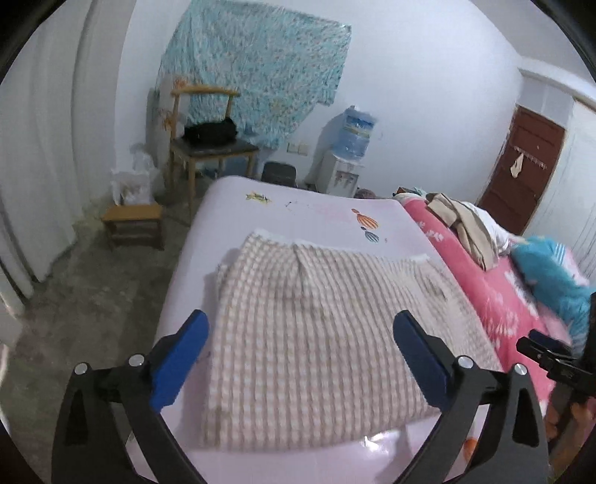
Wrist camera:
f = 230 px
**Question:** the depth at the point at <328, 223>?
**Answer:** Depth: 534 mm.

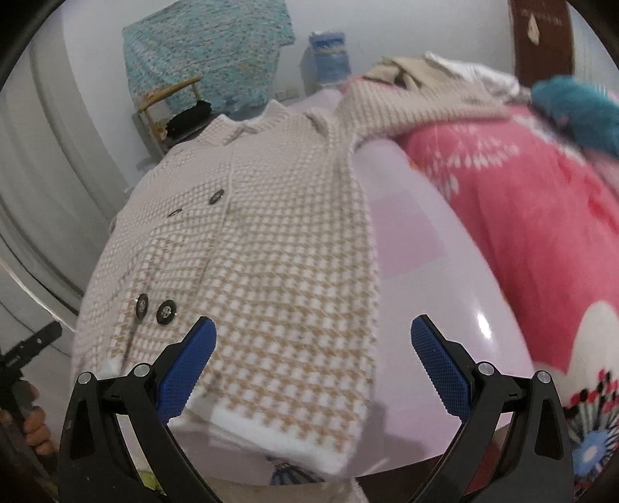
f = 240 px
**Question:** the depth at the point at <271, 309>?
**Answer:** Depth: 169 mm.

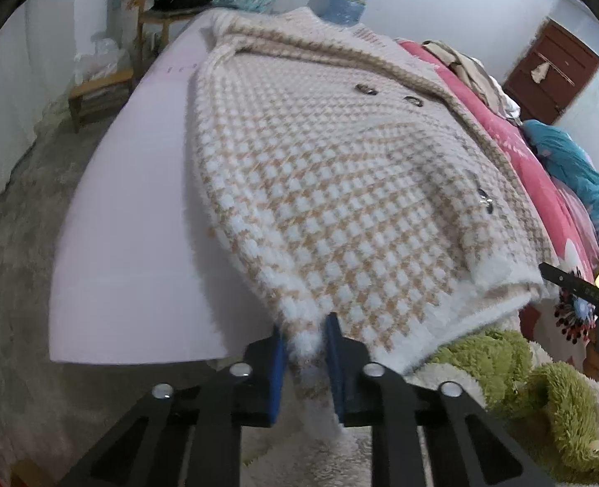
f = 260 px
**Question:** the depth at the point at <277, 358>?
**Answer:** Depth: 86 mm.

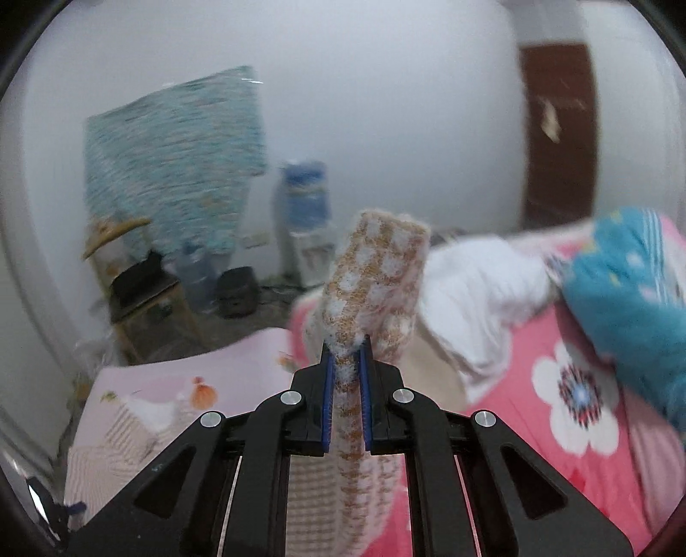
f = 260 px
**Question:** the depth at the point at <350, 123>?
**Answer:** Depth: 1369 mm.

